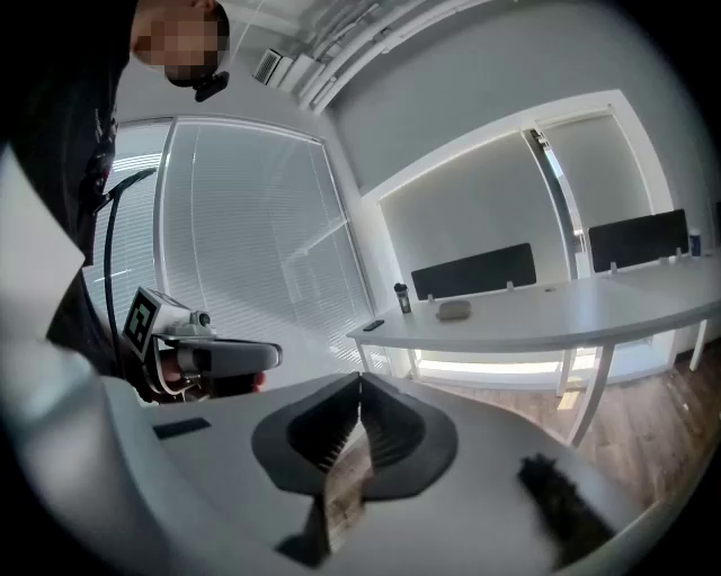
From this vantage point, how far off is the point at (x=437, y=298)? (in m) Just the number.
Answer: 1.190
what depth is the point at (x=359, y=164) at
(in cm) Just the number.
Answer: 142.7
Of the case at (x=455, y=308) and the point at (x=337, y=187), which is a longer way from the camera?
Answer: point at (x=337, y=187)
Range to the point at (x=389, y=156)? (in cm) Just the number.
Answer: 122.9
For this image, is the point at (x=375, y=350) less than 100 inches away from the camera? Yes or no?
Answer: Yes.
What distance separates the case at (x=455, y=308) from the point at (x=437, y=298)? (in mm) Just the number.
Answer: 423
